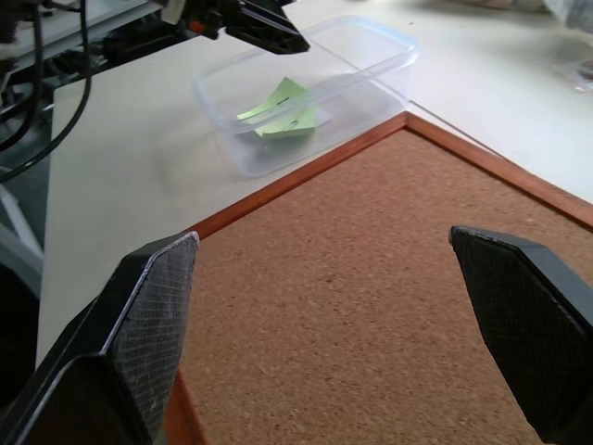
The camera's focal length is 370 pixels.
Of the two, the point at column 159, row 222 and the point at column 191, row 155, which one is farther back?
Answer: The point at column 191, row 155 sits farther back.
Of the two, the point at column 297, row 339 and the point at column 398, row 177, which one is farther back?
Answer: The point at column 398, row 177 sits farther back.
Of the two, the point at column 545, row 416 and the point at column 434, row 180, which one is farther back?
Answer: The point at column 434, row 180 sits farther back.
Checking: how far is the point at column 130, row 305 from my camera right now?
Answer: It's about 2.4 inches away.
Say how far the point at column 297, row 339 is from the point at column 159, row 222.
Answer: Roughly 6.1 inches.
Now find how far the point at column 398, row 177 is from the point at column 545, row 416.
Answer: roughly 9.6 inches
